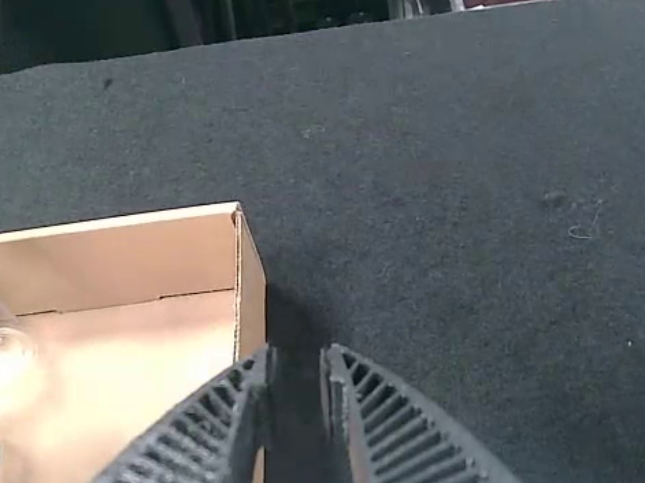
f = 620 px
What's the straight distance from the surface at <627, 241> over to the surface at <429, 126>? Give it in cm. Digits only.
12

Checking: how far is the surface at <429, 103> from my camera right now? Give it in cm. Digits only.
34

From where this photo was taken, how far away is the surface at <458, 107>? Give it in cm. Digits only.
33

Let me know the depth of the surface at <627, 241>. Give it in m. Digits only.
0.27

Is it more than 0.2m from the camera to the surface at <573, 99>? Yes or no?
Yes

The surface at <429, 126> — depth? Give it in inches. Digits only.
13

